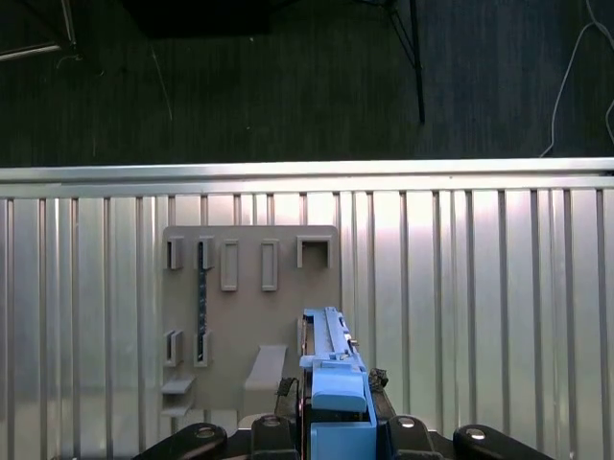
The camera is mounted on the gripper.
Q1. Range to the holder at (250,307), in m?
A1. 0.438 metres

Q2. What depth would a depth sensor at the camera report for pixel (557,389), in m?
A2. 0.446 metres

Q3. Report the point-to-point distance between pixel (53,434) and pixel (402,38). Answer in m.
A3. 1.276 metres

Q4. If you measured from the camera, would pixel (53,434) or pixel (114,112) be closer?
A4. Pixel (53,434)

Q5. depth from camera for pixel (402,38)
Answer in m.
A5. 1.182 metres

Q6. Estimate the camera's range to pixel (273,340). Answer in m.
A6. 0.439 metres

